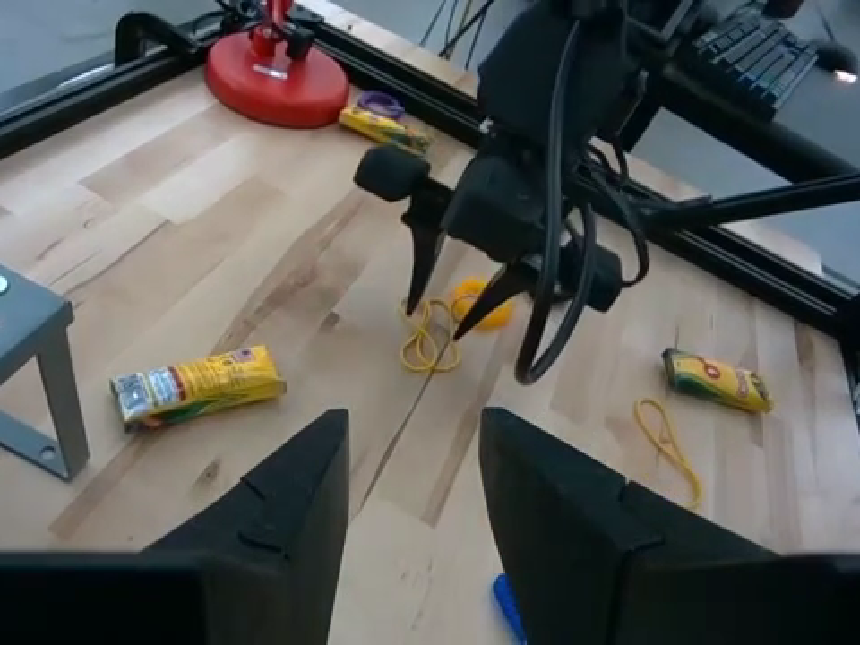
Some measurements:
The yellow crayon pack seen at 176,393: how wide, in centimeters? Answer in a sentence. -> To grasp the yellow crayon pack seen at 176,393, the gripper must open about 2.9 centimeters.
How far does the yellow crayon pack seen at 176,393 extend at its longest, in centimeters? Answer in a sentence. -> In the real world, the longest dimension of the yellow crayon pack seen at 176,393 is about 9.1 centimeters.
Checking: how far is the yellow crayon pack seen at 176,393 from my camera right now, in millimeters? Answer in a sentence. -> Relative to the camera, the yellow crayon pack seen at 176,393 sits at a depth of 325 millimeters.
